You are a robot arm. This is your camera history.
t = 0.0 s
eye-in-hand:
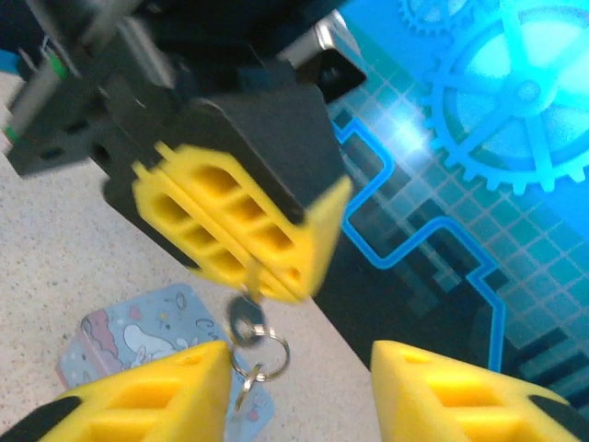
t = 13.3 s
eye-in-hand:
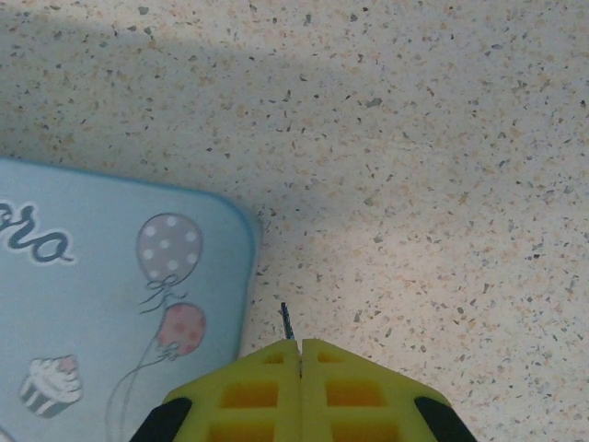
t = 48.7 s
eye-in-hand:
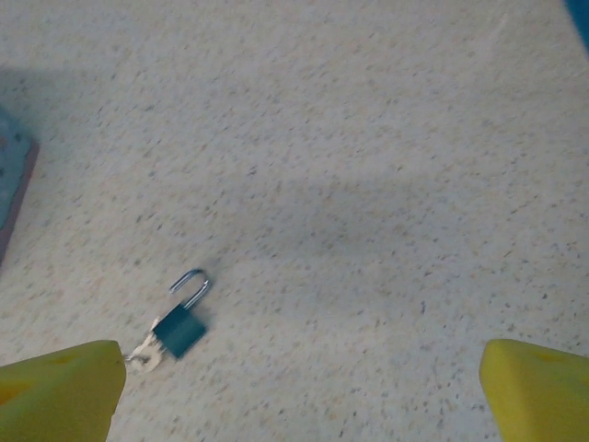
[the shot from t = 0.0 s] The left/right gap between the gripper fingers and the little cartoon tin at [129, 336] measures 15cm left.
